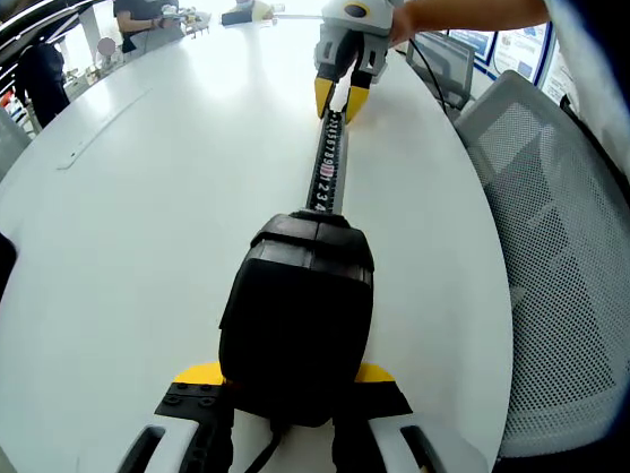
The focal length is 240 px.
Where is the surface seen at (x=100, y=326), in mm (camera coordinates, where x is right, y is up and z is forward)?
(-168, -69, 121)

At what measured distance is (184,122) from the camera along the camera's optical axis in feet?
0.876

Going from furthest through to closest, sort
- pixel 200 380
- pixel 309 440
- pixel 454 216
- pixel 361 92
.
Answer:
pixel 361 92 → pixel 454 216 → pixel 309 440 → pixel 200 380

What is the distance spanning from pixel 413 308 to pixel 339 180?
11.7 centimetres

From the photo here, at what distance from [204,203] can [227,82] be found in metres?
0.302

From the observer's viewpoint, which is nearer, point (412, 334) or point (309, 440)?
point (309, 440)

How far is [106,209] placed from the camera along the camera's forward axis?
0.180m

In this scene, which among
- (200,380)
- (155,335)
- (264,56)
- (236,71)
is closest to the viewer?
(200,380)

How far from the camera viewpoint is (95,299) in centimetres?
13.2

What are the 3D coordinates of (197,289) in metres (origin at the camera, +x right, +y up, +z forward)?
(-0.082, -0.037, 0.151)

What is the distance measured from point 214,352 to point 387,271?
13.5cm

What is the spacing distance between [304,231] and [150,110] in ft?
1.370

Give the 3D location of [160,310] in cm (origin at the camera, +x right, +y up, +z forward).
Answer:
(-10.9, -5.2, 13.8)

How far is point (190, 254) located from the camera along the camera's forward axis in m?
0.165

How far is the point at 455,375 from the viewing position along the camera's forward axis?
0.133 metres

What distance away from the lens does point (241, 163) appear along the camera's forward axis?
8.74 inches

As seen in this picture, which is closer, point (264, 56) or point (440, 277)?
point (440, 277)

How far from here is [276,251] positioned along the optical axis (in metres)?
0.062

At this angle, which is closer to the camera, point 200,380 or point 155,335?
point 200,380

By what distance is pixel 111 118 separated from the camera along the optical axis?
0.985 feet

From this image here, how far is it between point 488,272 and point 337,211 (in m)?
0.156

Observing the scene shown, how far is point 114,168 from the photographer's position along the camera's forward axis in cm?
21.6

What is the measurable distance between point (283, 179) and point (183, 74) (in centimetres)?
46.4
